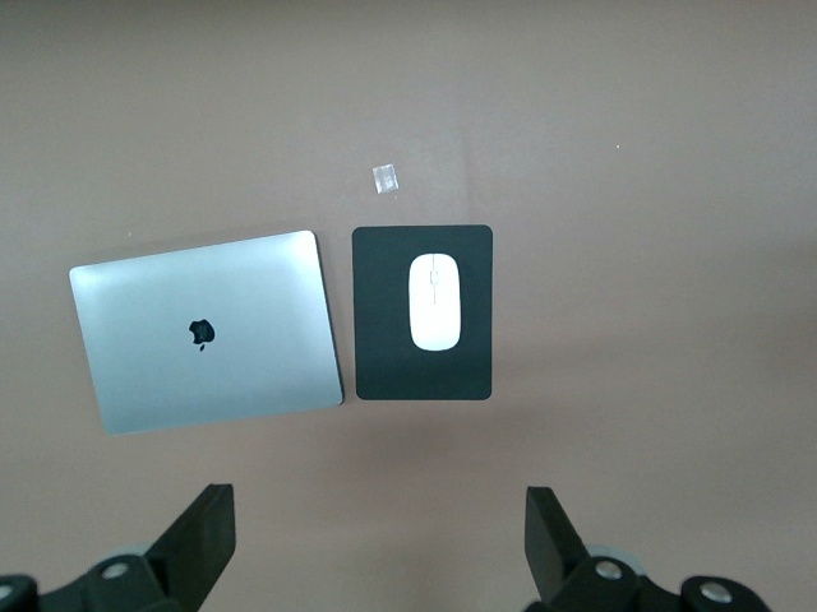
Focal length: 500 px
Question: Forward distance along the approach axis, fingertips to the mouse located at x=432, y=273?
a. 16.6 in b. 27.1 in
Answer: a

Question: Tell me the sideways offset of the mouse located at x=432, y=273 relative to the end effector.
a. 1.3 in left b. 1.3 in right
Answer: b

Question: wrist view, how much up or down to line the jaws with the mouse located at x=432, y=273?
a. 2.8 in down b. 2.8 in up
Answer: b

